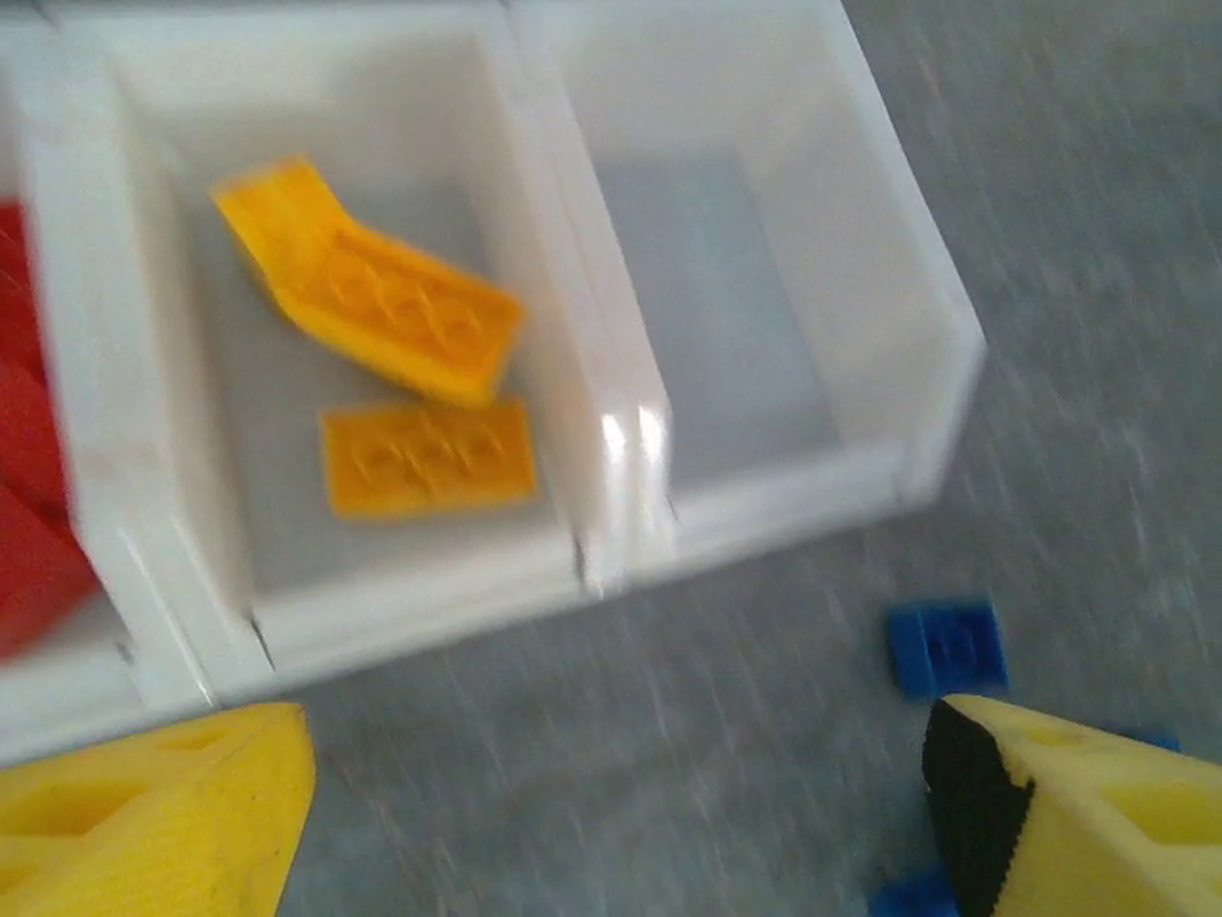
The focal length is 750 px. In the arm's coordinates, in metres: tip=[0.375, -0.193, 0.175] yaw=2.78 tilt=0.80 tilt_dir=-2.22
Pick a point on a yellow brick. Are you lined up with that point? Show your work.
Yellow brick: pixel (401, 459)
Going straight down, the gripper lands at: (480, 713)
Gap right in the picture ~ -0.029 m
Gap up in the picture ~ 0.078 m
Picture right, in the arm's axes = (cos(yaw), sin(yaw)) = (cos(2.78), sin(2.78)) = (-0.935, 0.354)
Picture up, in the arm's axes = (-sin(yaw), cos(yaw)) = (-0.354, -0.935)
Move = gap right * picture right + gap up * picture up = -0.029 * (-0.935, 0.354) + 0.078 * (-0.354, -0.935) = (0.000, -0.083) m
New position = tip + move = (0.375, -0.193) + (0.000, -0.083) = (0.375, -0.276) m
Distance to move = sqrt(0.000**2 + (-0.083)**2) = 0.083 m
Lined up (within 0.02 m)? 0.083 >= 0.02, so no
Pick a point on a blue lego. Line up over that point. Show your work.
Blue lego: pixel (944, 640)
Going straight down, the gripper lands at: (480, 713)
Gap right in the picture ~ 0.161 m
Gap up in the picture ~ 0.022 m
Picture right, in the arm's axes = (cos(yaw), sin(yaw)) = (cos(2.78), sin(2.78)) = (-0.935, 0.354)
Picture up, in the arm's axes = (-sin(yaw), cos(yaw)) = (-0.354, -0.935)
Move = gap right * picture right + gap up * picture up = 0.161 * (-0.935, 0.354) + 0.022 * (-0.354, -0.935) = (-0.158, 0.036) m
New position = tip + move = (0.375, -0.193) + (-0.158, 0.036) = (0.217, -0.157) m
Distance to move = sqrt((-0.158)**2 + 0.036**2) = 0.162 m
Lined up to begin with (within 0.02 m)? 0.162 >= 0.02, so no
